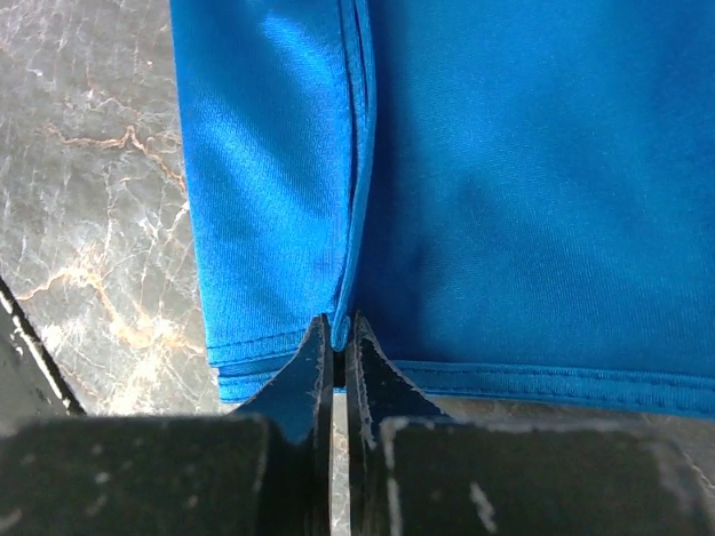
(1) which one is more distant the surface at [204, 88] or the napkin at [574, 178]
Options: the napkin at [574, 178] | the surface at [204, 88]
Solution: the surface at [204, 88]
